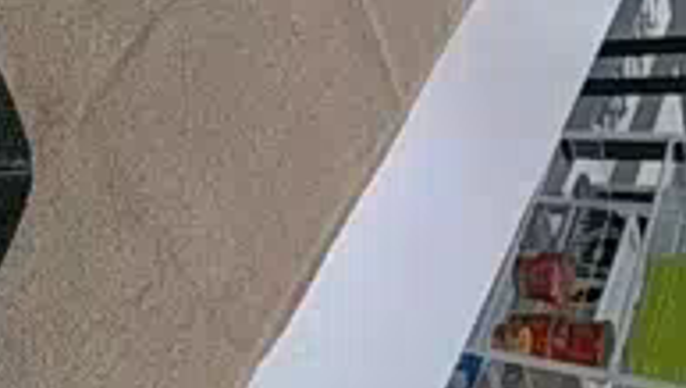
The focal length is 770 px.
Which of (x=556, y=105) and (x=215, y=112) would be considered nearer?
(x=215, y=112)

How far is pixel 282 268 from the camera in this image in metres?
0.39

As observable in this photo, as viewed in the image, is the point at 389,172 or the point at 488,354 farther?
the point at 488,354

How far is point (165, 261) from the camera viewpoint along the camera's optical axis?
0.32 metres

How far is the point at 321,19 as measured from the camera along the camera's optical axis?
40.5cm

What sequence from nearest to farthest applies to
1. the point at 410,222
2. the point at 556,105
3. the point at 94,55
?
the point at 94,55, the point at 410,222, the point at 556,105

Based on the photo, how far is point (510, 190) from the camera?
63.6cm

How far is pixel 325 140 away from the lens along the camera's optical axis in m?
0.42

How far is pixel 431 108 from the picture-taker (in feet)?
1.70

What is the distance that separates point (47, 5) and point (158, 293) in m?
0.13

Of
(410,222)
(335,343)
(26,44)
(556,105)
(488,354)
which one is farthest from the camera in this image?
(488,354)

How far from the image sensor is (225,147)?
351mm

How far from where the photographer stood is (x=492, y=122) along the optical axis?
1.970 ft

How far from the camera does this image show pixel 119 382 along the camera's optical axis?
307 millimetres

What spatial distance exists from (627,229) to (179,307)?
212.4cm

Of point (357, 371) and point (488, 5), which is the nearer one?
point (357, 371)

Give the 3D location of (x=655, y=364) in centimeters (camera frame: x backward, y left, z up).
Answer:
(-153.0, -59.3, -32.5)

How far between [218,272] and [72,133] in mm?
102

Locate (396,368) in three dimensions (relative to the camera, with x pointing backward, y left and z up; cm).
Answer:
(-49.7, -3.2, -11.0)

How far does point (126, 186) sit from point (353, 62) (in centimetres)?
17.5

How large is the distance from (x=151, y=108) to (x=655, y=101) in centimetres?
473.2

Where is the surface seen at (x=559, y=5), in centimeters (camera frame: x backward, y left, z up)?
(-70.8, -19.5, 17.1)

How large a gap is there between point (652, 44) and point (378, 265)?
6.511 ft
